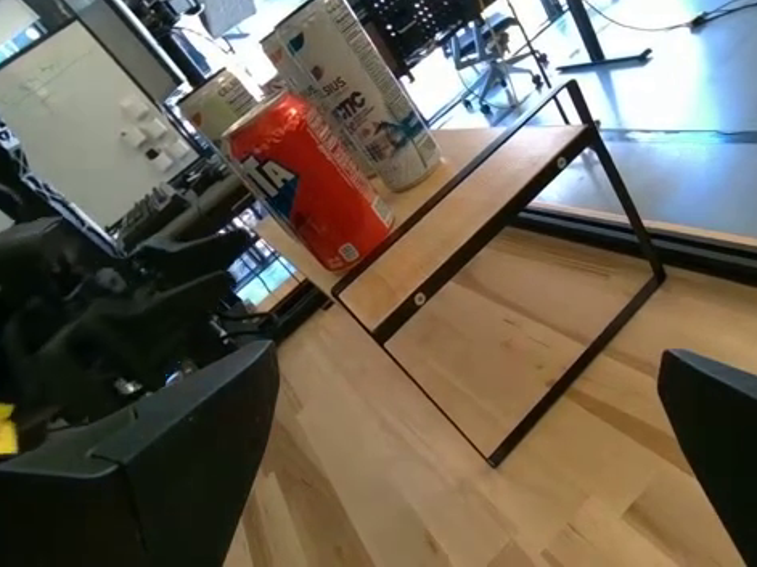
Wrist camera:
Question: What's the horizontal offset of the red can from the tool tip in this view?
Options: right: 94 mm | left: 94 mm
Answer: left: 94 mm

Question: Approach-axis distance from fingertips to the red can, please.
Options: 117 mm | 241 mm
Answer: 241 mm

